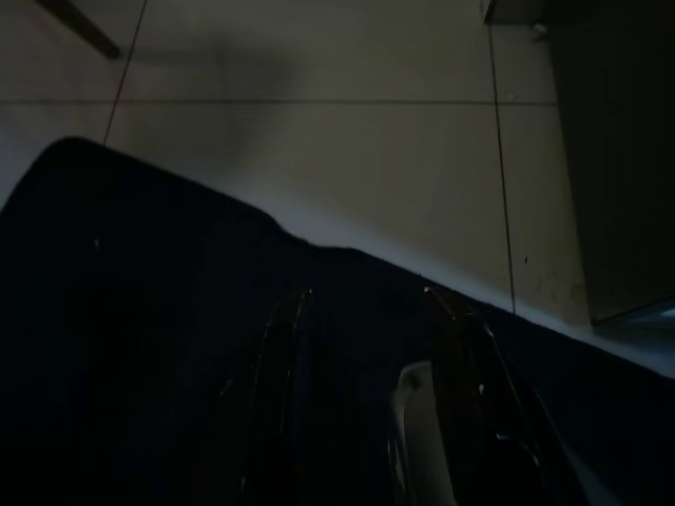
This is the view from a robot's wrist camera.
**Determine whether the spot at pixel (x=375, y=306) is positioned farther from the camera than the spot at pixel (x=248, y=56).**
No

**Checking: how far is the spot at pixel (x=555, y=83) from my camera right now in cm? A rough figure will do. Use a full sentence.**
From where the picture was taken, the spot at pixel (x=555, y=83) is about 62 centimeters away.

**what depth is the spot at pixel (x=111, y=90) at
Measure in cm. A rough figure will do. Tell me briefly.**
The depth at the spot at pixel (x=111, y=90) is 71 centimeters.

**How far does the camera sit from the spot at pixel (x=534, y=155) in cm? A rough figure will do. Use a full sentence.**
From the viewpoint of this photo, the spot at pixel (x=534, y=155) is 60 centimeters away.

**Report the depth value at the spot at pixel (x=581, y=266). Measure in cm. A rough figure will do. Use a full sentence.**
Relative to the camera, the spot at pixel (x=581, y=266) sits at a depth of 53 centimeters.

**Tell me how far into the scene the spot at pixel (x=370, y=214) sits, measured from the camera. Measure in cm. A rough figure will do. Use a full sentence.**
From the viewpoint of this photo, the spot at pixel (x=370, y=214) is 58 centimeters away.

